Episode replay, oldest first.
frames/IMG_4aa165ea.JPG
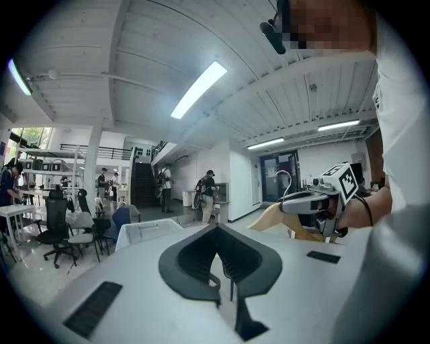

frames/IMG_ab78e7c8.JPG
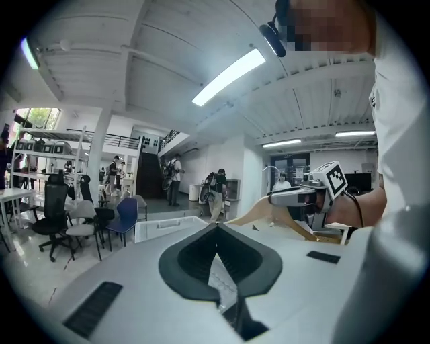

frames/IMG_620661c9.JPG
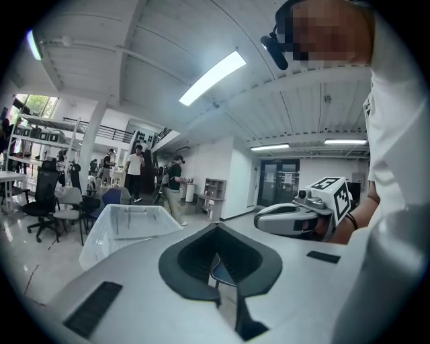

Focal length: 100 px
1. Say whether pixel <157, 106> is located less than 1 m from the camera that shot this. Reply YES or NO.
NO
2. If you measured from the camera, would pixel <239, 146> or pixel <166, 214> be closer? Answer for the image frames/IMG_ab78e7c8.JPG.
pixel <166, 214>
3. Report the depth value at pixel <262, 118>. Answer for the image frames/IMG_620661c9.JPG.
approx. 2.16 m
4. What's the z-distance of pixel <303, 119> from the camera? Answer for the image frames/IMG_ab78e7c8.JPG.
approx. 1.88 m
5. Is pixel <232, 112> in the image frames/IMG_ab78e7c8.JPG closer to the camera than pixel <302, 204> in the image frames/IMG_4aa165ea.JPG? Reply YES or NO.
NO
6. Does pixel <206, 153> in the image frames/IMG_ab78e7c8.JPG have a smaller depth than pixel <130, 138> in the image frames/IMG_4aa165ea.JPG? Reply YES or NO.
YES
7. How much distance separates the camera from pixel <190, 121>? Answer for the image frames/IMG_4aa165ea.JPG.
approx. 2.43 m
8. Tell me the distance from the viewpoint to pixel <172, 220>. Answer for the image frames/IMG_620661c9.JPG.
approx. 0.58 m
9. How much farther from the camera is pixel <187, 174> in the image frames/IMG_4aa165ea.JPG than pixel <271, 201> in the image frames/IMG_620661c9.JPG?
0.83 m
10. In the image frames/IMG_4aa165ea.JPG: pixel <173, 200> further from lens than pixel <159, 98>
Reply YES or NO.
YES
